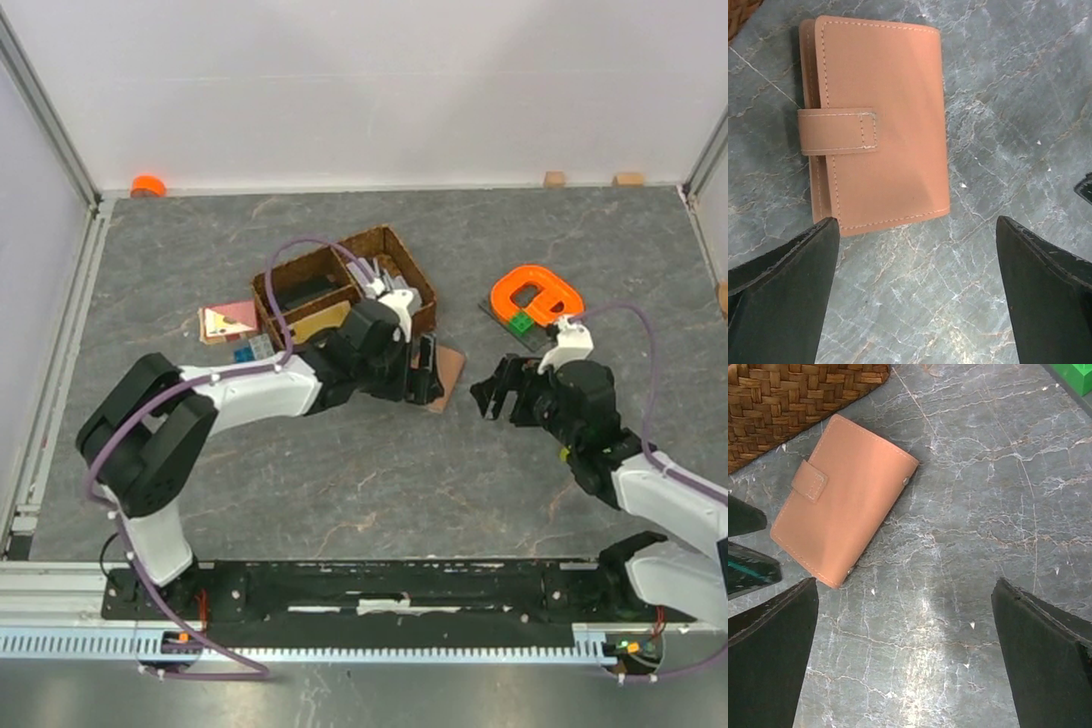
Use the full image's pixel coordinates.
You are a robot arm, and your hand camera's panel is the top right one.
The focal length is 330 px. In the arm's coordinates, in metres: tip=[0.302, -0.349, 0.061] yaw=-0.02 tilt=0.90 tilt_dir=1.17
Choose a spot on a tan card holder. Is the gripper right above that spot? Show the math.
Tan card holder: at (886, 151)
Where the gripper would land: (894, 214)
Error right in the image ~ -0.005 m
Error up in the image ~ 0.033 m
Image right, in the arm's axes = (cos(yaw), sin(yaw)) = (cos(-0.02), sin(-0.02)) = (1.000, -0.020)
Image up, in the arm's axes = (-sin(yaw), cos(yaw)) = (0.020, 1.000)
Move = error right * image right + error up * image up = -0.005 * (1.000, -0.020) + 0.033 * (0.020, 1.000) = (-0.004, 0.033) m
New position = tip + move = (0.302, -0.349) + (-0.004, 0.033) = (0.298, -0.316) m
Length of the move = sqrt((-0.004)**2 + 0.033**2) = 0.033 m
Lined up (within 0.02 m)? 0.033 >= 0.02, so no
